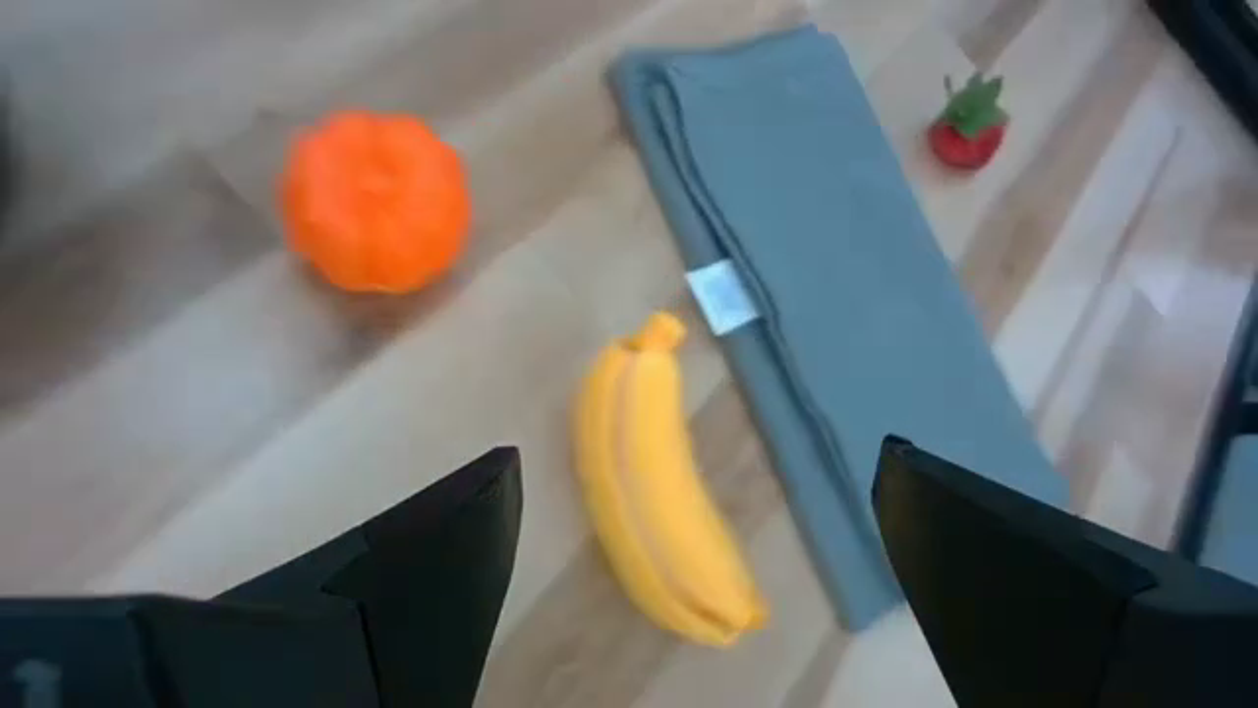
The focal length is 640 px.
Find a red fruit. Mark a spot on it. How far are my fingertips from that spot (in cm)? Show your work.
Where the fingertips would meet: at (694, 471), depth ≈ 11.0 cm
Red fruit: at (968, 128), depth ≈ 29.8 cm
Ahead = object depth − fingertip depth = 29.8 − 11.0 = 18.8 cm
Right of the fingertips ≈ 14.7 cm
Down from the fingertips ≈ -12.8 cm
Distance = √(ahead² + right² + down²) = √(18.8² + 14.7² + (-12.8)²) = 27.1 cm
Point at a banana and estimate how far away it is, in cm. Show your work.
Location: (675, 557)
Edges: (613, 342), (702, 642)
Size in the image = √((702 − 613)² + (642 − 342)²) = 313 px
Physical size ≈ 9.0 cm
Depth = focal length × physical size ÷ size in the image = 640 × 9.0 ÷ 313 = 18.4 cm
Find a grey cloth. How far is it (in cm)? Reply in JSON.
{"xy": [861, 362], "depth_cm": 25.7}
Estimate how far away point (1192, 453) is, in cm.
34.6
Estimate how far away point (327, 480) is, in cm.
18.2
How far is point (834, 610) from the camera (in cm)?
23.4
